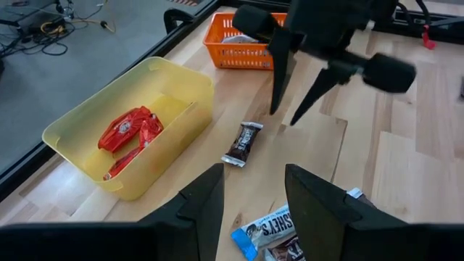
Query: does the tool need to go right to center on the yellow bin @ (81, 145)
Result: no
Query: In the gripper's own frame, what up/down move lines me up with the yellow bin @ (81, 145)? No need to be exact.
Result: down: 7 cm
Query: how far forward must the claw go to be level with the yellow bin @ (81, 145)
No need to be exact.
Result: 19 cm
